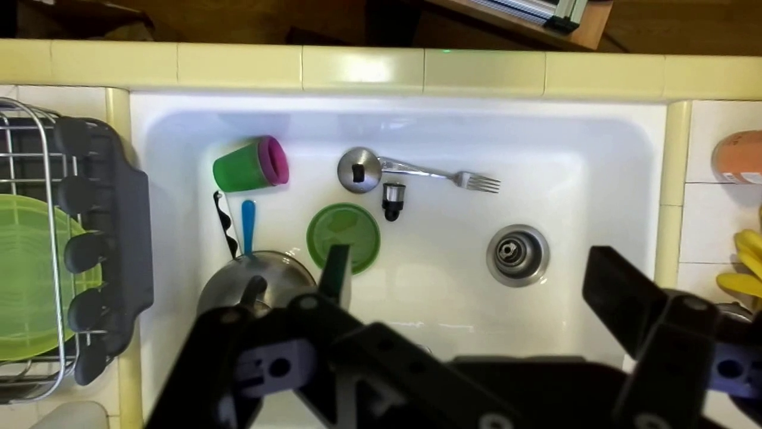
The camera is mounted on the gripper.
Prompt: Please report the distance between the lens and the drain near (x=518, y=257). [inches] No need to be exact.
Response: 30 inches

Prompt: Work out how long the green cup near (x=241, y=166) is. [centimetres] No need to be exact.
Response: 12 centimetres

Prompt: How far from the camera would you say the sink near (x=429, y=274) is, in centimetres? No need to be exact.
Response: 77 centimetres

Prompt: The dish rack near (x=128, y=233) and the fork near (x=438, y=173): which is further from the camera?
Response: the fork

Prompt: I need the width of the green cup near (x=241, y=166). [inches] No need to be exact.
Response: 3 inches

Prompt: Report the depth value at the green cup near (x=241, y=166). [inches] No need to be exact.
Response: 27 inches

